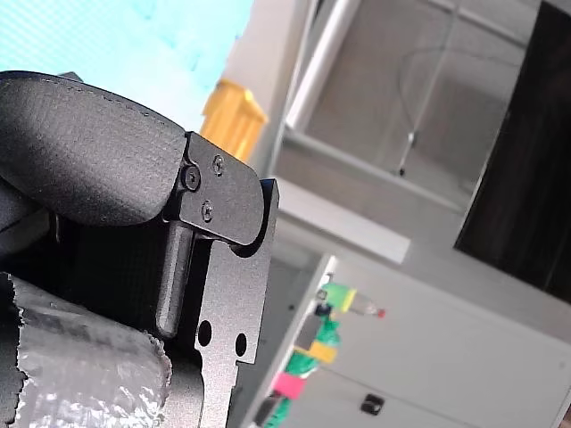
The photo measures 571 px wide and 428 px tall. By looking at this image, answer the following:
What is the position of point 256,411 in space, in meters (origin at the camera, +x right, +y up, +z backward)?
(0.002, -0.439, -1.156)

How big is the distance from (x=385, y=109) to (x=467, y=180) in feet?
0.964

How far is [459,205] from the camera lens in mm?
1600

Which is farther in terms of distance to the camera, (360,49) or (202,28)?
(360,49)

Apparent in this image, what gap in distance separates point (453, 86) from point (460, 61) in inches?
3.09

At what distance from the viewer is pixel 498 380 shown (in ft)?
4.786

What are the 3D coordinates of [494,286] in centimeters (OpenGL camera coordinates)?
(61.4, -28.0, -155.6)

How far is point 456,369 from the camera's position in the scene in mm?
1483

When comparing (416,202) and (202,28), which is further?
(416,202)

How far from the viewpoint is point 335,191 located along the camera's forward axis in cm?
168.3

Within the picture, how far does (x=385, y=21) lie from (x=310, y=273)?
851mm

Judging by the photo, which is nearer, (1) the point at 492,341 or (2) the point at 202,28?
(2) the point at 202,28

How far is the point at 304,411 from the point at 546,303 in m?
0.692

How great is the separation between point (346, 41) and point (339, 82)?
124 mm

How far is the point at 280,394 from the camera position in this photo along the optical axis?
4.035 ft

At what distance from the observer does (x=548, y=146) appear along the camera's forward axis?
147.6 cm

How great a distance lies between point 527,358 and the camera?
145.2cm

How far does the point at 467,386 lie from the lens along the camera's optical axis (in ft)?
4.831

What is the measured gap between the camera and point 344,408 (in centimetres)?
152.0

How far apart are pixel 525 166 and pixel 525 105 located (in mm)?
153

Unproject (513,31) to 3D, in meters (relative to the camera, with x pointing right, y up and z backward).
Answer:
(0.727, 0.418, -1.653)
